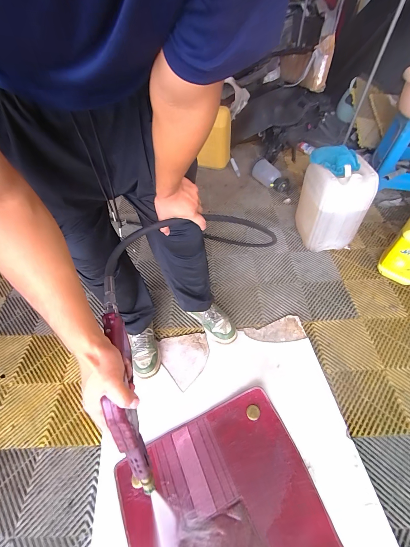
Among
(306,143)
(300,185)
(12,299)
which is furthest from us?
(306,143)

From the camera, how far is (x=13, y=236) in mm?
306

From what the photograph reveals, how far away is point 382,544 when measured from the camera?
0.610 meters

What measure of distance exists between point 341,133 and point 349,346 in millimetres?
1701

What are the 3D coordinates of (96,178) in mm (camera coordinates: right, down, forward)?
(-232, -204, 513)

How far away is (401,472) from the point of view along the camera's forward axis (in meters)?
0.710

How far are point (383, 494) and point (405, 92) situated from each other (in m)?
1.707

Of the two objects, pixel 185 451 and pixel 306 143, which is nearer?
pixel 185 451

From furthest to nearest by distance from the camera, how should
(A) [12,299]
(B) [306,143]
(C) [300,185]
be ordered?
(B) [306,143] → (C) [300,185] → (A) [12,299]

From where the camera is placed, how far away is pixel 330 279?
1.156 meters

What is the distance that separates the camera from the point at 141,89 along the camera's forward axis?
1.528ft

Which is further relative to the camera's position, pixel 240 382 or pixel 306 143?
pixel 306 143

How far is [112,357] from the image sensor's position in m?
0.358

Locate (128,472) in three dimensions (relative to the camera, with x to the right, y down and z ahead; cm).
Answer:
(-22.9, 59.5, 71.8)

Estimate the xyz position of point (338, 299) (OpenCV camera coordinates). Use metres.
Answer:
(0.603, 0.119, 1.081)

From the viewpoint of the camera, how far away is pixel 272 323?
3.332 ft

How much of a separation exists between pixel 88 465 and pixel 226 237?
1127 mm

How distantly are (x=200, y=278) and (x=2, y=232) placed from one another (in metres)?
0.603

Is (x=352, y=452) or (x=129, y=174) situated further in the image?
(x=352, y=452)

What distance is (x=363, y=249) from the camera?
128.6cm

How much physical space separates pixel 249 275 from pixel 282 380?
510 millimetres

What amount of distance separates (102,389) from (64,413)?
708mm

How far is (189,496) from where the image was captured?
0.684 meters
